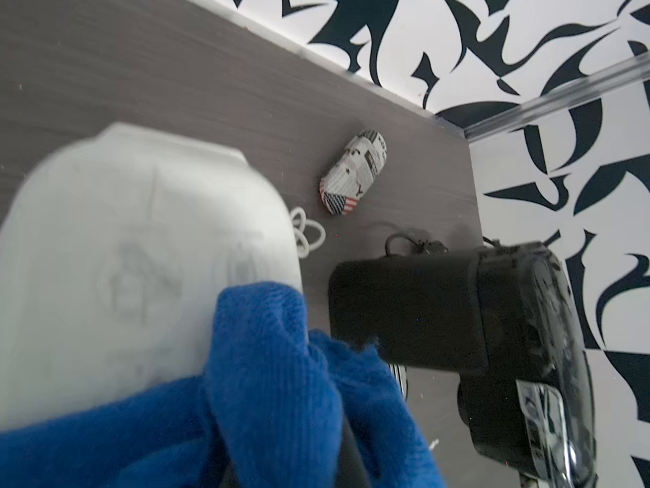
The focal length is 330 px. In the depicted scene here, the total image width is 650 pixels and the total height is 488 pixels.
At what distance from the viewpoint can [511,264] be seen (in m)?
0.316

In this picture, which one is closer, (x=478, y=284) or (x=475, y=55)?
(x=478, y=284)

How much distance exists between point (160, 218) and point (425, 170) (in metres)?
0.652

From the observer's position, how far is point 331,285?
1.469 ft

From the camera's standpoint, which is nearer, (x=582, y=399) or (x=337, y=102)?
(x=582, y=399)

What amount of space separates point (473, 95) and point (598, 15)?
0.219 metres

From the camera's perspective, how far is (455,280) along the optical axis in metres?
0.339

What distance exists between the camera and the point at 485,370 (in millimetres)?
324

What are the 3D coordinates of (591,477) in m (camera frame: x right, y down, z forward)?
(0.222, 0.183, 0.322)

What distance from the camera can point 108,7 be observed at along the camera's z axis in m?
0.304

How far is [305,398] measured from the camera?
0.070 metres

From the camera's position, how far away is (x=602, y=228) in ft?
2.356

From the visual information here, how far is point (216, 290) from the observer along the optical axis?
0.337ft

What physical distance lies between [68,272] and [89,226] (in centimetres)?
1.2

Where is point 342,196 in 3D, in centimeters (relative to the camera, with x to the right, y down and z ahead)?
(2.3, -6.2, 45.8)

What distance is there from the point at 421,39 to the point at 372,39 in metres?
0.084

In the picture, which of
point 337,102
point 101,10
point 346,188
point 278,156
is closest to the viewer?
point 101,10

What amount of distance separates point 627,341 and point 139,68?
898mm

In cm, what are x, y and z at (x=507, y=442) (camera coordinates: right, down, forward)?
(15.9, 16.4, 33.0)

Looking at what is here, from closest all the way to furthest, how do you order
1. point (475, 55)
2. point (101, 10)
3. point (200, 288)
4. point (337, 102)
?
point (200, 288)
point (101, 10)
point (337, 102)
point (475, 55)

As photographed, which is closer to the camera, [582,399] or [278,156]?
[582,399]

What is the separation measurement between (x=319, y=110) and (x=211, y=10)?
0.626 ft

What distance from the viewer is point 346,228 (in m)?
0.503
